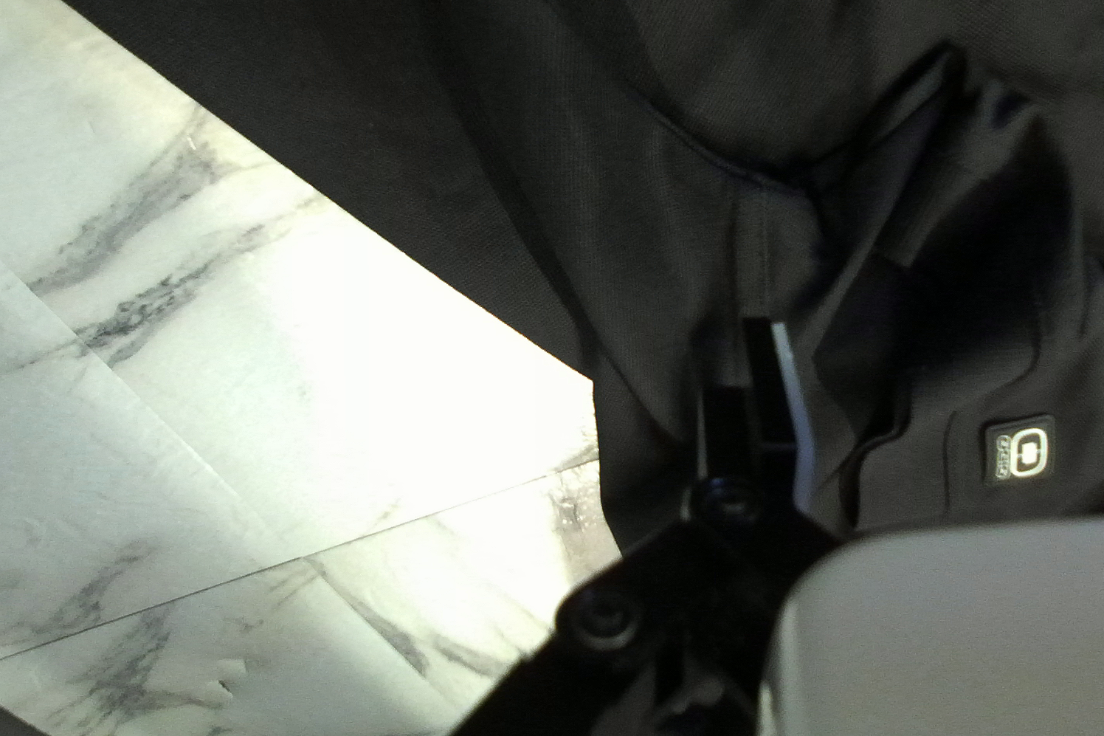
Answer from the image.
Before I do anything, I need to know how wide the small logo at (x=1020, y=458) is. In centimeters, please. 2.1
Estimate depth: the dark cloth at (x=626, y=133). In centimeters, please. 18.7
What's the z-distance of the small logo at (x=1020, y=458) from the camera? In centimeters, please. 24.6
